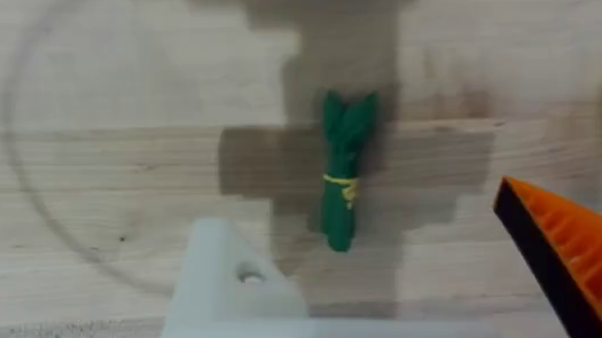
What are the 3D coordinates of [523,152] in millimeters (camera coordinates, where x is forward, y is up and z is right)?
(291, 11, 156)

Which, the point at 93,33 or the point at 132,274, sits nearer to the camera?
the point at 93,33

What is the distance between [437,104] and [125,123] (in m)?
0.20

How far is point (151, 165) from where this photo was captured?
0.901 ft

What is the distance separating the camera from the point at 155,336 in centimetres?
31.3

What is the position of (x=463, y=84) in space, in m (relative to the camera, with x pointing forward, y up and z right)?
(0.272, 0.055, 0.107)

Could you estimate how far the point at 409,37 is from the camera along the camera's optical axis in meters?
0.26

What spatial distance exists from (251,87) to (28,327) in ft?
0.78

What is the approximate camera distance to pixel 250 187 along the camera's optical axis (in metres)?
0.28

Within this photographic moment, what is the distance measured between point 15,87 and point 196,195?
0.408ft

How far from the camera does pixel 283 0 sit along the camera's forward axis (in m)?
0.25

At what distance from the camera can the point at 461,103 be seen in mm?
276

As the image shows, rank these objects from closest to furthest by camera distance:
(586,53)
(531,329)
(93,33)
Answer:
(93,33) → (586,53) → (531,329)

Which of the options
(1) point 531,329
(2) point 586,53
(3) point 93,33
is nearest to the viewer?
(3) point 93,33

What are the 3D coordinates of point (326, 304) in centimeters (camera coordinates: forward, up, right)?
(31.6, -10.3, 1.9)

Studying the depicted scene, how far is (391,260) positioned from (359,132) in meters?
0.11

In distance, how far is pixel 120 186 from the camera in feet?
0.91

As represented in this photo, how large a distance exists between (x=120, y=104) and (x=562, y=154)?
11.81 inches

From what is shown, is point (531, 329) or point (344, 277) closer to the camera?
point (344, 277)

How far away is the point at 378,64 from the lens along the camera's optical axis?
0.866ft

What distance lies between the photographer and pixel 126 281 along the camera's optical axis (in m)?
0.30

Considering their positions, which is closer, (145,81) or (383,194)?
(145,81)

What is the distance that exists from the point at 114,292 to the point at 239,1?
218mm
